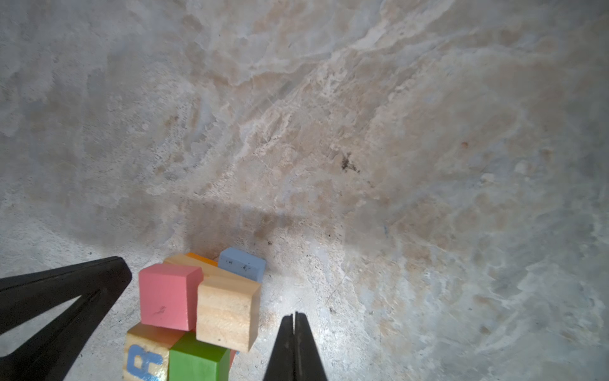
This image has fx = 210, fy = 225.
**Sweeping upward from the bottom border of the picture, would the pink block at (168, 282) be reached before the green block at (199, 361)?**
no

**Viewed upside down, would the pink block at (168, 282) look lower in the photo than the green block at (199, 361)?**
yes

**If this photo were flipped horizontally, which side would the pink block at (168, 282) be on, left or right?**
right

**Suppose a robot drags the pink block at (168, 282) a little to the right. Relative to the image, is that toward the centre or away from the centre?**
toward the centre

